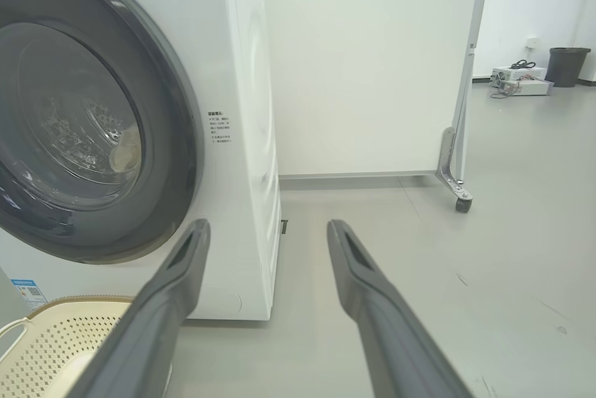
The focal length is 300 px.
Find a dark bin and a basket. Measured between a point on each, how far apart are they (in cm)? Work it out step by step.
Dark bin: pixel (567, 58), depth ≈ 208.9 cm
Basket: pixel (16, 390), depth ≈ 49.7 cm
Gap across the image ≈ 312.7 cm
Depth gap = 208.9 - 49.7 = 159.2 cm
Straight-line distance = √(gap across the image² + depth gap²) = √(312.7² + 159.2²) = 350.9 cm
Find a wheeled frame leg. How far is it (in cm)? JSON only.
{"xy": [453, 183], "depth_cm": 99.2}
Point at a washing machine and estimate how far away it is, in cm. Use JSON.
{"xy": [81, 86], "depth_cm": 45.8}
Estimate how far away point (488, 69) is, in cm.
255.7
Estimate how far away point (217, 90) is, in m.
0.40
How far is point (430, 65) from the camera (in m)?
0.91
